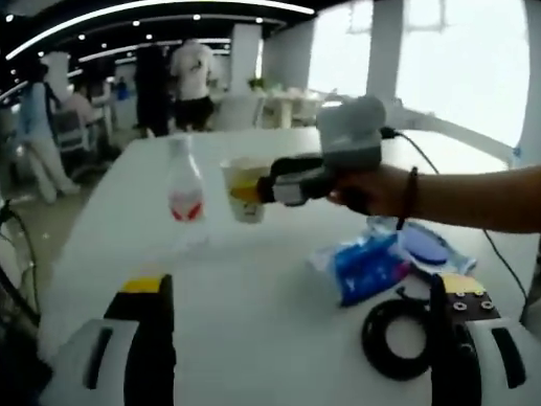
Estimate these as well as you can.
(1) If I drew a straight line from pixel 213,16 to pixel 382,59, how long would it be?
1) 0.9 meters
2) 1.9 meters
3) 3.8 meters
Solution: 3)
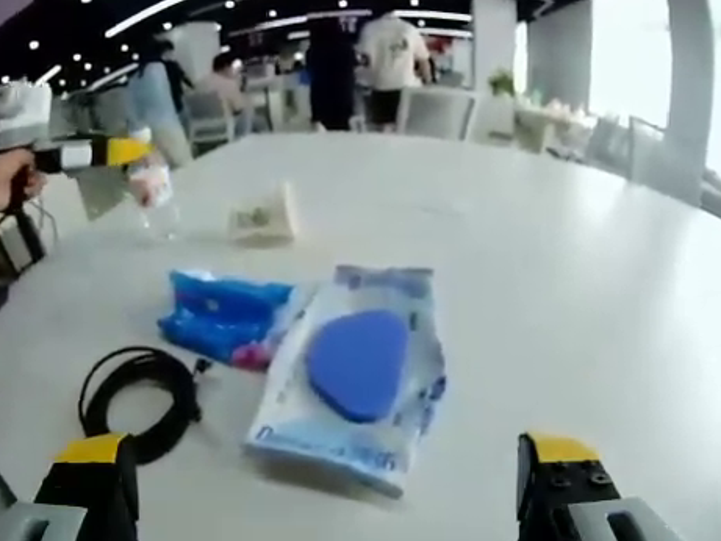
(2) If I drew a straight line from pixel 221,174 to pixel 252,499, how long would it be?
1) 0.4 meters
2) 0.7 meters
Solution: 2)
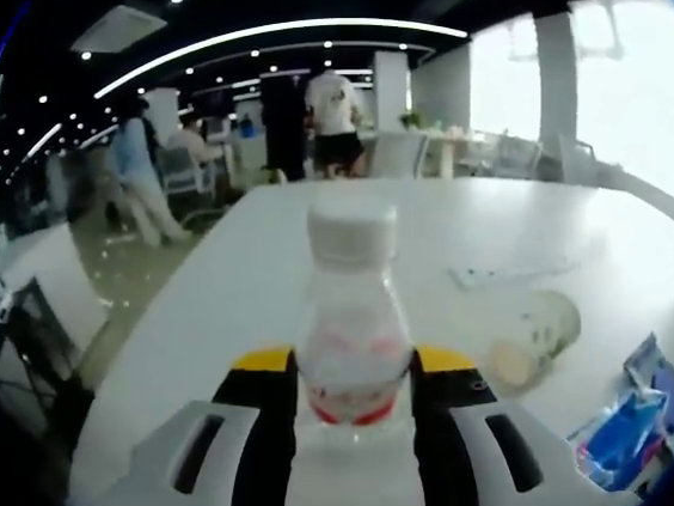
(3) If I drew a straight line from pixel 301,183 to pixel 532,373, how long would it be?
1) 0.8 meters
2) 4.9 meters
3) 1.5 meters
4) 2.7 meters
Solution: 1)
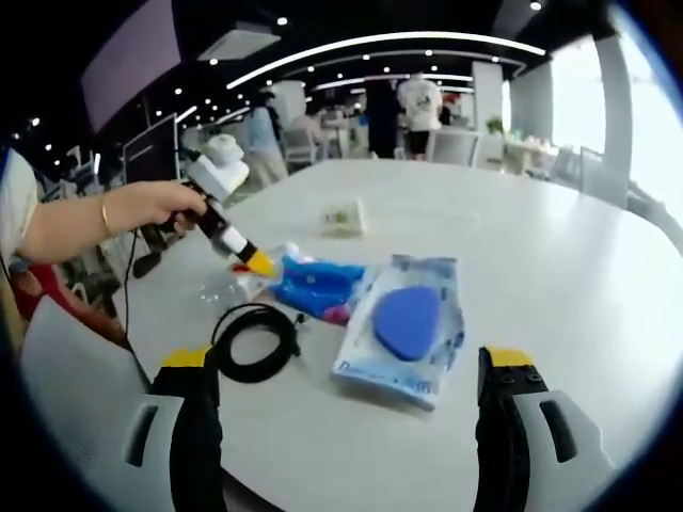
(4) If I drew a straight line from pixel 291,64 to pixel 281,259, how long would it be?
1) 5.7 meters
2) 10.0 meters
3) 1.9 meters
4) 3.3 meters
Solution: 1)
